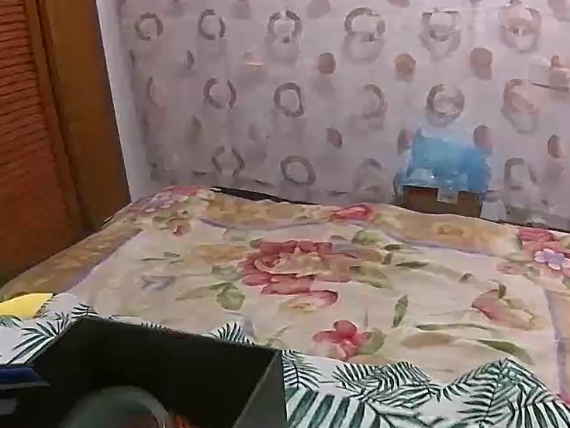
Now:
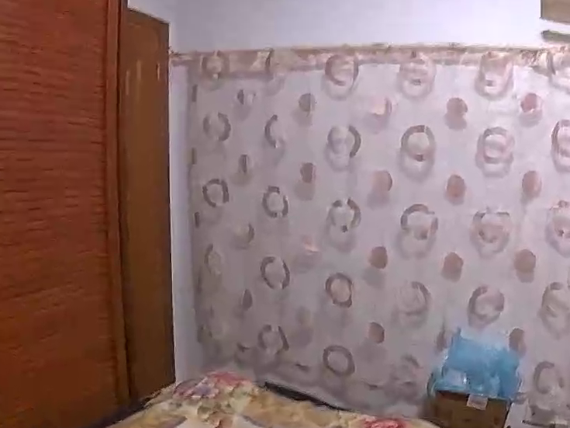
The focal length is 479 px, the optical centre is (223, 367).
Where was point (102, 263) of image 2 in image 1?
[34, 93]
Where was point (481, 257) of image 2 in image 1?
[434, 57]
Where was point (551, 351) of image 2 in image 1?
[519, 147]
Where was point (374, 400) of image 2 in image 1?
[339, 202]
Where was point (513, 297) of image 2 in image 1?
[473, 94]
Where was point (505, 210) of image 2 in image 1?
[453, 9]
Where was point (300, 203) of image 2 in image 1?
[237, 21]
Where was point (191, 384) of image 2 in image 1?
[145, 201]
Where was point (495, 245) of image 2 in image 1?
[447, 44]
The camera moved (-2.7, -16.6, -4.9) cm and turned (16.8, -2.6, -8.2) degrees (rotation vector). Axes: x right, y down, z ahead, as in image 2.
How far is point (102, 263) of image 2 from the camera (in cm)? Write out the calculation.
Same point in image 1: (34, 93)
Lens distortion: too large to triangulate
Depth ~ 132.4 cm
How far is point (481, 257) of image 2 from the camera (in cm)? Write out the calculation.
Same point in image 1: (434, 57)
Lens distortion: too large to triangulate
Depth ~ 168.7 cm
